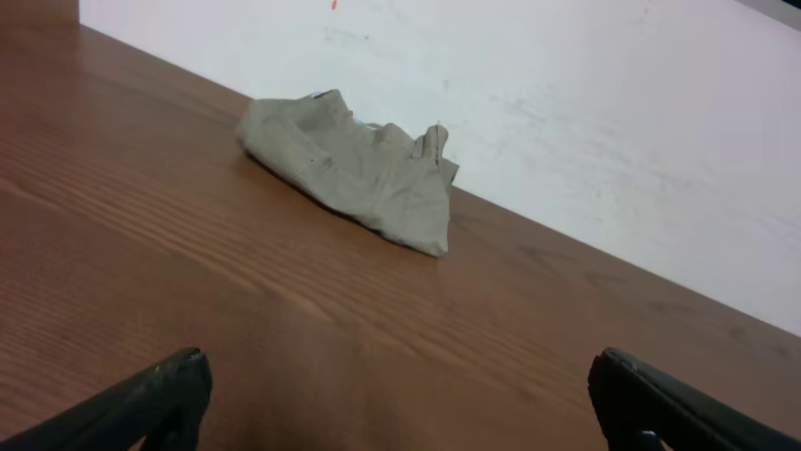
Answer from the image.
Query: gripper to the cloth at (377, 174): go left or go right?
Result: left
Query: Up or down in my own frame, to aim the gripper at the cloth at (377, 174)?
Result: Down
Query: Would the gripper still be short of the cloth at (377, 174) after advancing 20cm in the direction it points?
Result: Yes
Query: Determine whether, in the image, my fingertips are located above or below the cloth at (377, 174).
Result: Below
